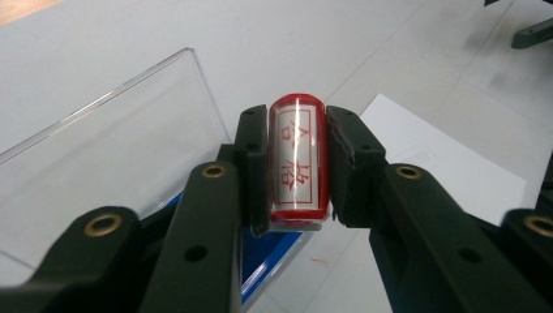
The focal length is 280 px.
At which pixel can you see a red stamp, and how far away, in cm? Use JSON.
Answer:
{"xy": [298, 159], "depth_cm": 10.0}

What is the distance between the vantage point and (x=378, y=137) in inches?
10.24

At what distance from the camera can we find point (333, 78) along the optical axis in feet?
0.96

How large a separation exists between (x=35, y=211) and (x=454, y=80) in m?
0.41

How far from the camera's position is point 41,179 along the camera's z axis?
8.28 inches

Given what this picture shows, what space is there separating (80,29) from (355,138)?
335 mm

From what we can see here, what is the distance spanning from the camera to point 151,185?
0.22m

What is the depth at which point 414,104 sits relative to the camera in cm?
28.7

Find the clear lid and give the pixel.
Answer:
(111, 157)

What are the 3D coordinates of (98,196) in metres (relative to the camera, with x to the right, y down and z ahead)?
(-0.132, 0.029, 0.208)

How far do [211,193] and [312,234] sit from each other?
0.16 meters

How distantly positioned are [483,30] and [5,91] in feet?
1.75

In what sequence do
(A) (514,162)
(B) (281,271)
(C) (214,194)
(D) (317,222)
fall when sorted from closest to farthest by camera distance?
(C) (214,194) → (D) (317,222) → (B) (281,271) → (A) (514,162)

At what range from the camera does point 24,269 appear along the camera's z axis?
7.12 inches

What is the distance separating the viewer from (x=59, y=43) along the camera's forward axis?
0.28 m

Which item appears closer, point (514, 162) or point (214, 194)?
point (214, 194)

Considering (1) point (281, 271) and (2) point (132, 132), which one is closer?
(1) point (281, 271)

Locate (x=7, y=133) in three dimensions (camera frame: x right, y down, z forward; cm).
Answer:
(-21.7, -1.9, 22.6)

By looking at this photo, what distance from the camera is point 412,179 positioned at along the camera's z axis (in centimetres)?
7.6
